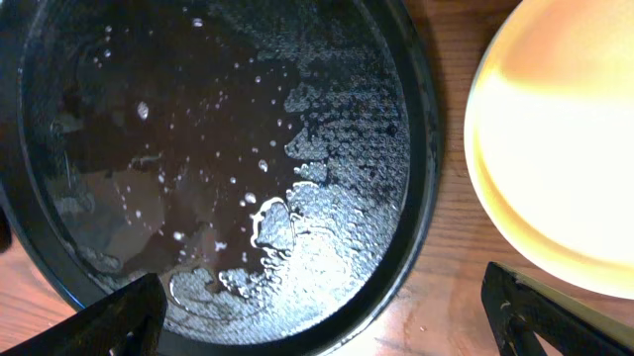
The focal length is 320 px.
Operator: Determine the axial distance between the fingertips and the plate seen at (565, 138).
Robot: 10.5 centimeters.
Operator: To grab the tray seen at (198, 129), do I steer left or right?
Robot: Left.
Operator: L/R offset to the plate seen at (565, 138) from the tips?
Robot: Right: 14.4 centimeters.
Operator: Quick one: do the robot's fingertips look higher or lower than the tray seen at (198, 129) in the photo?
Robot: Lower.
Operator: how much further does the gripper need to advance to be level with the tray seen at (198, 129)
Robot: 15.7 centimeters.
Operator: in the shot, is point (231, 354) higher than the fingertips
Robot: No.
